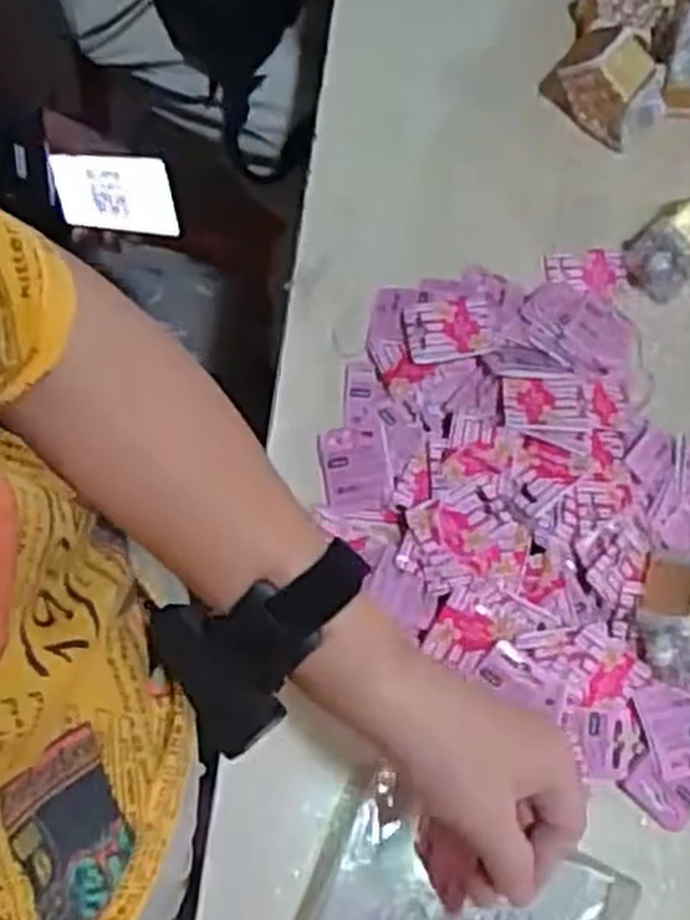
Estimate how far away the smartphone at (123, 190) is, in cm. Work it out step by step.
Edges: (56, 193), (174, 198)
Actual size across the view ≈ 11.8 cm
Apparent size = √((174 - 56)² + (198 - 193)²) = 118 px
Focal length ≈ 950 px
Depth = focal length · actual size / apparent size = 950 · 11.8 / 118 = 95.0 cm
